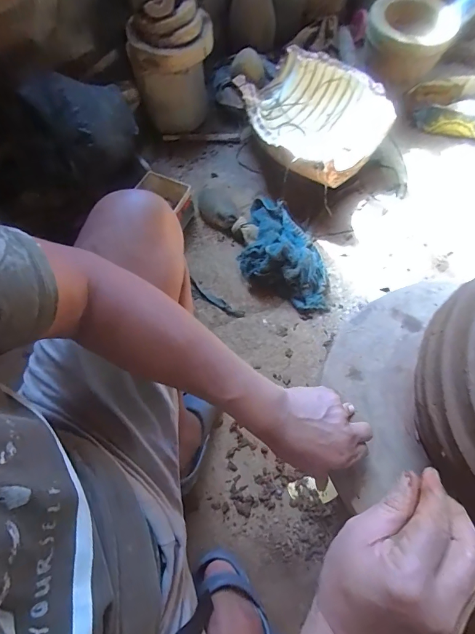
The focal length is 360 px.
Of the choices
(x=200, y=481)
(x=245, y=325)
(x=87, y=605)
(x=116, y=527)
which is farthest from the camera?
(x=245, y=325)

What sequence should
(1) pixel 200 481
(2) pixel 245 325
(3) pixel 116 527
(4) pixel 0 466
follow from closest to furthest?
1. (4) pixel 0 466
2. (3) pixel 116 527
3. (1) pixel 200 481
4. (2) pixel 245 325

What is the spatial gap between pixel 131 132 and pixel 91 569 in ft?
2.694

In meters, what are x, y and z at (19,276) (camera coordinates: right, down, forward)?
(-0.156, -0.029, 0.260)

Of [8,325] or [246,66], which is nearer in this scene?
[8,325]

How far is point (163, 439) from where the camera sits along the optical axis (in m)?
0.478

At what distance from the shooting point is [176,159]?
0.996 meters

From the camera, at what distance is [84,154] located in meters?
0.769

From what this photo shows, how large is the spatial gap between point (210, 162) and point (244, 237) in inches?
10.87

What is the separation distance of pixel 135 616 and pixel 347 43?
137.6cm

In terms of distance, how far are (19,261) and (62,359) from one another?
0.643 ft

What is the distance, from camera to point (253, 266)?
81.1 cm

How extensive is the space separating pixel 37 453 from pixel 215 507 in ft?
1.719

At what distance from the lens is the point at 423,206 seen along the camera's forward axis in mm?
925

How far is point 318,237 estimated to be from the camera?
2.928 ft

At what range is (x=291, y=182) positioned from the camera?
2.956ft

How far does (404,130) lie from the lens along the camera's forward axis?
100.1 cm

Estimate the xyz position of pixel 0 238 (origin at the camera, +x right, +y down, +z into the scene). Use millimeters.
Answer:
(-171, -57, 261)

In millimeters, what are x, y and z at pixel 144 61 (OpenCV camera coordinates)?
(-214, -588, 833)

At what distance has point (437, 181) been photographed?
0.953 m

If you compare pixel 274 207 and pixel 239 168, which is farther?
pixel 239 168

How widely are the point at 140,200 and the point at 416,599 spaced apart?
1.509 feet
